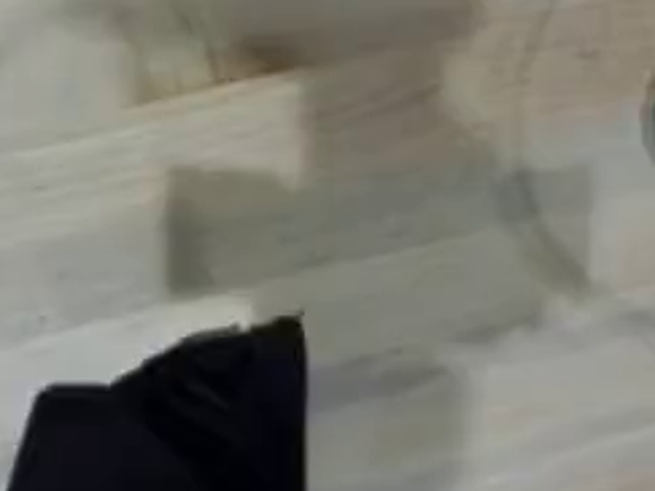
Estimate depth: the spot at 79,352.
Answer:
Approx. 17.5 in
What's the distance between the spot at 373,130 and the spot at 645,484?
Answer:
Approx. 8.7 in
The spot at 300,122 — depth?
Answer:
Approx. 17.4 in
Does the spot at 338,227 lie beyond 9.7 in of the camera? Reply YES or NO.
Answer:
YES
Estimate the real-world distance between the spot at 518,76 and the spot at 79,352.
Answer:
Approx. 9.3 in
depth from camera for the spot at 518,76
Answer:
Approx. 17.7 in
What depth would a depth sensor at the camera report for the spot at 645,484?
Answer:
Approx. 19.1 in
From this vantage point, how far off is the spot at 373,130?
Answer:
Approx. 17.6 in
